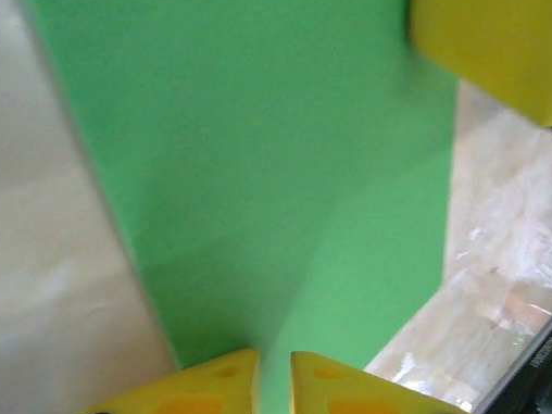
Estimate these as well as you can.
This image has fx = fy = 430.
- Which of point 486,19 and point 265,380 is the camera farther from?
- It's point 265,380.
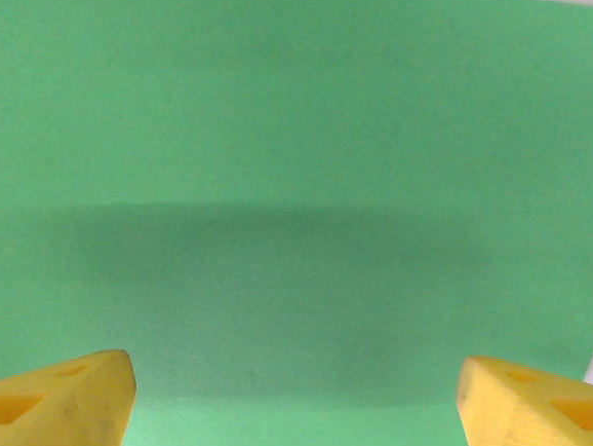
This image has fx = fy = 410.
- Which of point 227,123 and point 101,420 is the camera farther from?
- It's point 227,123.
